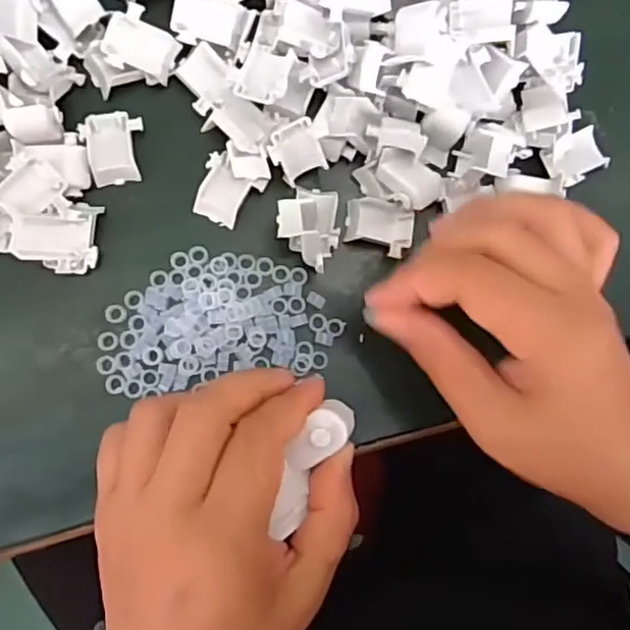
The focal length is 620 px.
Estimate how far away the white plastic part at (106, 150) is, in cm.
29.8
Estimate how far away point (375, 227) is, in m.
0.302
